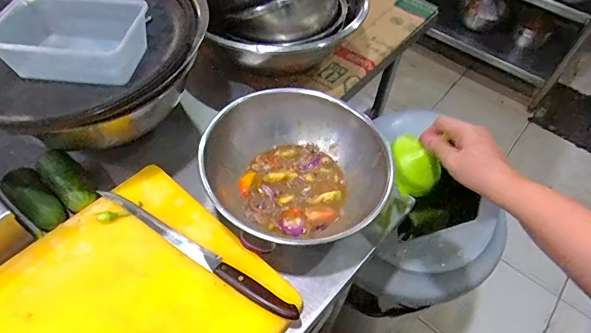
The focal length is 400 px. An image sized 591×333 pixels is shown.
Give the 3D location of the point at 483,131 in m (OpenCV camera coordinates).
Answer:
(0.226, -0.042, 0.484)

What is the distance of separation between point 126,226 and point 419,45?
2.357 meters

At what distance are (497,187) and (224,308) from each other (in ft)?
1.163

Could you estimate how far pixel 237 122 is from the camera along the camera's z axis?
631 mm

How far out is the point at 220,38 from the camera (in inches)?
27.89

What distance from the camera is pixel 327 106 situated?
2.049 ft

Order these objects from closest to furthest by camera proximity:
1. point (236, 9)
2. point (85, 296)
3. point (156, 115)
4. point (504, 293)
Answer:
point (85, 296) < point (156, 115) < point (236, 9) < point (504, 293)

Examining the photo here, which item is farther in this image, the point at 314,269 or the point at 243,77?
the point at 243,77

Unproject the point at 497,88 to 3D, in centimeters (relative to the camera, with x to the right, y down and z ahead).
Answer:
(120.4, -46.7, 239.9)

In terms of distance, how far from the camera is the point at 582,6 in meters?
1.866

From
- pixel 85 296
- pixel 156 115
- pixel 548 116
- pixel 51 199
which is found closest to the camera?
pixel 85 296

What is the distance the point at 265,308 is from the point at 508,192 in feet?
1.017

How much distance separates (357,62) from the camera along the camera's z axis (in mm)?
918

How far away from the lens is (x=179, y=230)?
548mm

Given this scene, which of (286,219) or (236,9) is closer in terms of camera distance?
(286,219)

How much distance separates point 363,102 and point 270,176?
862 mm

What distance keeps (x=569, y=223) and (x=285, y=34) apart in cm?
58.4

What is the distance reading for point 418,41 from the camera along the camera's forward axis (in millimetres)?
2617

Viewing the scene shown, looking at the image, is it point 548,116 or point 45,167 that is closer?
point 45,167

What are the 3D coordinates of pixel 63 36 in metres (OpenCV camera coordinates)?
(-0.329, -0.184, 0.571)

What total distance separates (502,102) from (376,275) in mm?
2014

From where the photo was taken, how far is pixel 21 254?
0.519 m

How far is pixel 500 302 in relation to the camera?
99.7 cm
